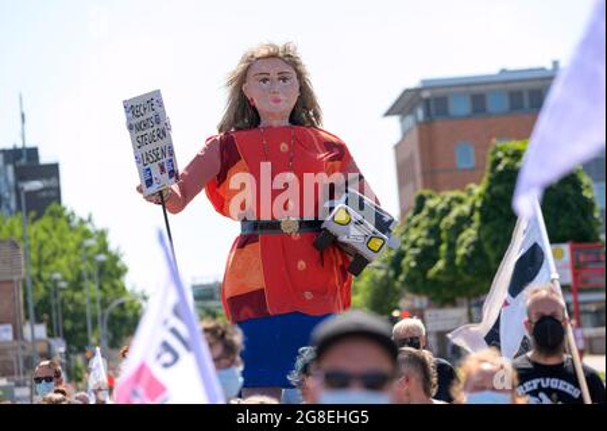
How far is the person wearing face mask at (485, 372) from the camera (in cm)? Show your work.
Edges: (453, 396), (525, 396)
Actual size: about 20.7 cm
Size in pixels = 525 - 453 = 72 px
Focal length: about 2210 px
Depth = focal length * actual size / size in pixels = 2210 * 20.7 / 72 = 635.4 cm
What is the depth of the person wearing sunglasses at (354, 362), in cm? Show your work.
Edges: (354, 309), (354, 403)
Actual size: about 20.2 cm
Size in pixels = 403 - 309 = 94 px
Depth = focal length * actual size / size in pixels = 2210 * 20.2 / 94 = 474.9 cm
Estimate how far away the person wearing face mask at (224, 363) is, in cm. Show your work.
Edges: (208, 318), (234, 399)
Actual size: about 24.3 cm
Size in pixels = sqrt((234 - 208)^2 + (399 - 318)^2) = 85 px
Depth = focal length * actual size / size in pixels = 2210 * 24.3 / 85 = 631.8 cm
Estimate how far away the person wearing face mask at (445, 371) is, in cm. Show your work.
Edges: (398, 320), (452, 400)
Actual size: about 44.1 cm
Size in pixels = sqrt((452 - 398)^2 + (400 - 320)^2) = 97 px
Depth = focal length * actual size / size in pixels = 2210 * 44.1 / 97 = 1004.8 cm
